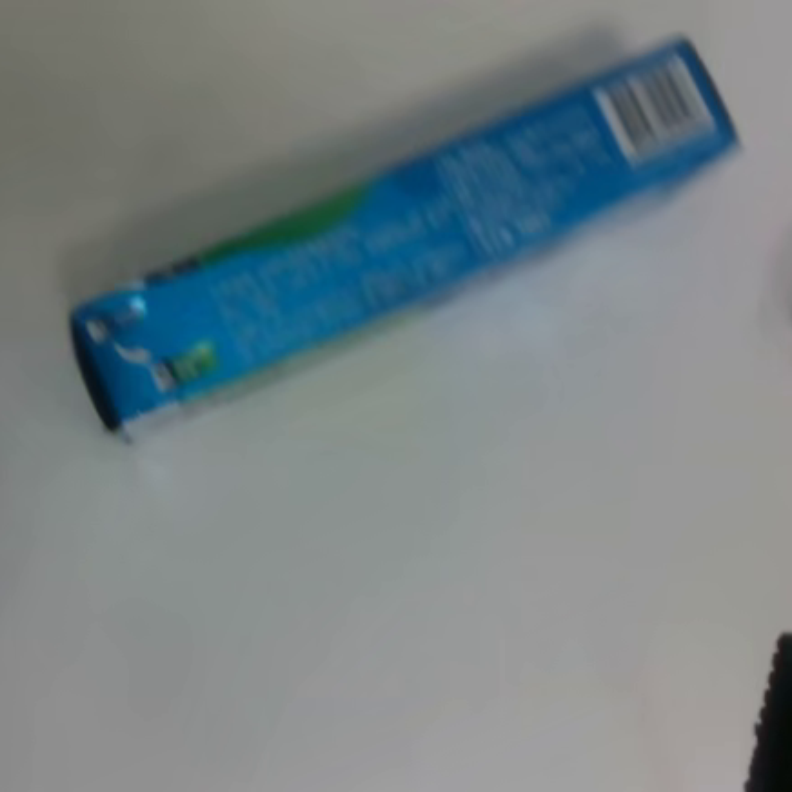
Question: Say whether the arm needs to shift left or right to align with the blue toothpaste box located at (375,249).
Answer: From what I can see, right.

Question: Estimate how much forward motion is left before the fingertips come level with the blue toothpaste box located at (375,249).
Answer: Roughly 0.262 m.

